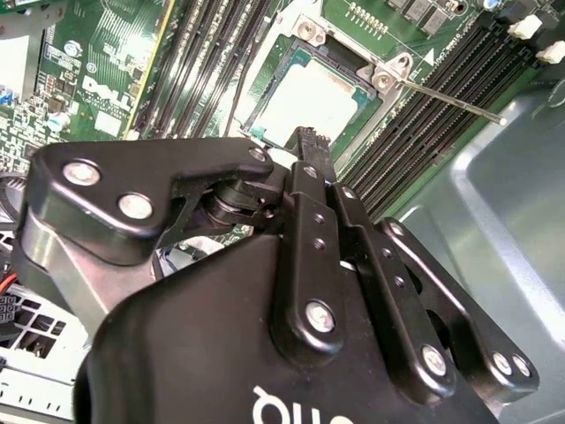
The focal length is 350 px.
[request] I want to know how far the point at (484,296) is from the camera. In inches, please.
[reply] Its depth is about 6.2in.
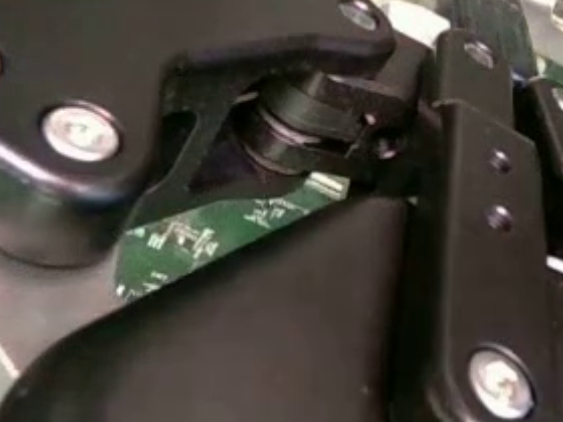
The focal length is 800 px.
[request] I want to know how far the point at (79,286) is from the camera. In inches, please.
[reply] Its depth is about 3.1in.
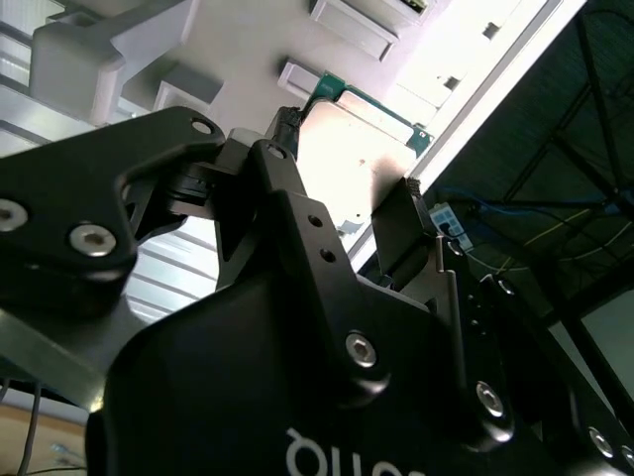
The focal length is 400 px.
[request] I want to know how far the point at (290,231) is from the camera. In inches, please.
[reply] Its depth is about 3.3in.
